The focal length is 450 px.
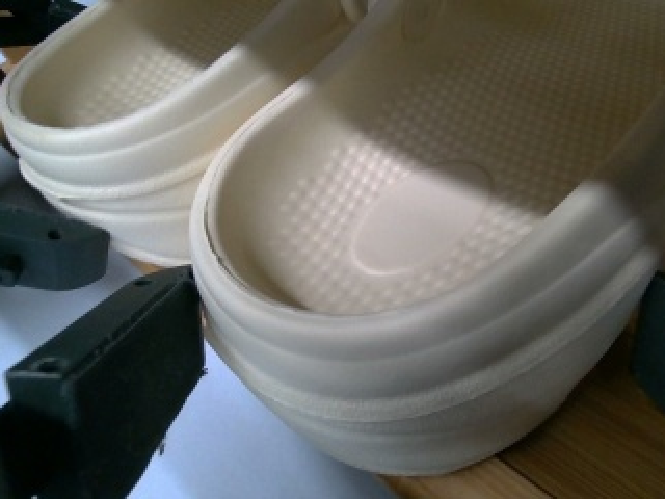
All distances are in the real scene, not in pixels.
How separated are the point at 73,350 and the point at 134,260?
0.104 metres

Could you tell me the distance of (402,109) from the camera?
13.6 centimetres

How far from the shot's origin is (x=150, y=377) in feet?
0.249

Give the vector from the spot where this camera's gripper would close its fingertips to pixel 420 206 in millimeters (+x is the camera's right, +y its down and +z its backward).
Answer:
(4, -20, -4)

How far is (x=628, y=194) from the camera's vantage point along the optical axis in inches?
2.61

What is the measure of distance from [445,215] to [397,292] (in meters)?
0.025

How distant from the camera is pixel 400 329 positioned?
64 millimetres

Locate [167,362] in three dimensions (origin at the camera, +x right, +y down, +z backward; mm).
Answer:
(-28, 20, -81)

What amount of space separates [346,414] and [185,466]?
0.070 metres

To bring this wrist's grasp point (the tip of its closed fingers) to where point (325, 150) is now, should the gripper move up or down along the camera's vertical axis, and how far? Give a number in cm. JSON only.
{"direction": "up", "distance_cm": 3.6}

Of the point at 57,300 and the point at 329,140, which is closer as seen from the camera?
the point at 329,140

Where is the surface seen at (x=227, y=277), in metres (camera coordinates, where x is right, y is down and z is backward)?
(-0.018, 0.005, -0.081)

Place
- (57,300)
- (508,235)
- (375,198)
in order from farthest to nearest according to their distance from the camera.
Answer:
(57,300)
(375,198)
(508,235)

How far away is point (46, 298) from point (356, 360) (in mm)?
141

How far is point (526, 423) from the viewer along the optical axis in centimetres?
8.7

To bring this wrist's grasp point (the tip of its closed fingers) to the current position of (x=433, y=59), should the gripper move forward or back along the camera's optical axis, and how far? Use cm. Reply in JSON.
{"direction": "forward", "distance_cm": 3.2}

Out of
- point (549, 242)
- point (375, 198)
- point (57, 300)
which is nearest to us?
point (549, 242)

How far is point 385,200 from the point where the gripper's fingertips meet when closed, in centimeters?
2.4

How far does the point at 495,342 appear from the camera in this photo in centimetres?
6.6

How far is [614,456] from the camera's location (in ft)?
0.320

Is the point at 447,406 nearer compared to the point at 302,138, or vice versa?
the point at 447,406

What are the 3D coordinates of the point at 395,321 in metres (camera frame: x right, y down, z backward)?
(0.009, 0.010, -0.064)

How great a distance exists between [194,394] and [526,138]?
11.7 centimetres

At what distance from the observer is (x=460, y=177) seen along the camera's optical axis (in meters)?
0.117

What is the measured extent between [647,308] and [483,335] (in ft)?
0.130

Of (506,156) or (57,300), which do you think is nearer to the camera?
(506,156)

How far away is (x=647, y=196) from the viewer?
0.069 metres
